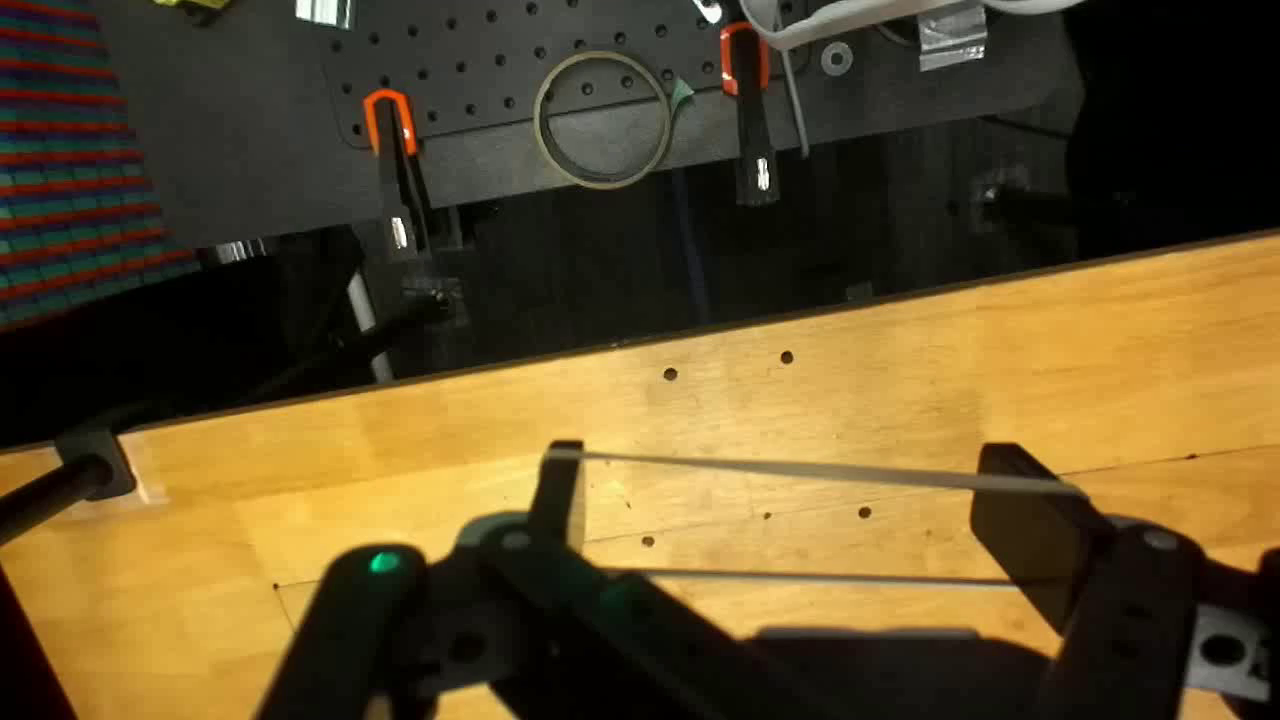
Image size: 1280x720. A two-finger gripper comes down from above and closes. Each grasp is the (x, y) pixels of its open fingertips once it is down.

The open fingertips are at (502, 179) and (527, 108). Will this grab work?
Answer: No

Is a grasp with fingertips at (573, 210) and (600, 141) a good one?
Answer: Yes

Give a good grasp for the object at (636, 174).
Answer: [[603, 201], [605, 155]]

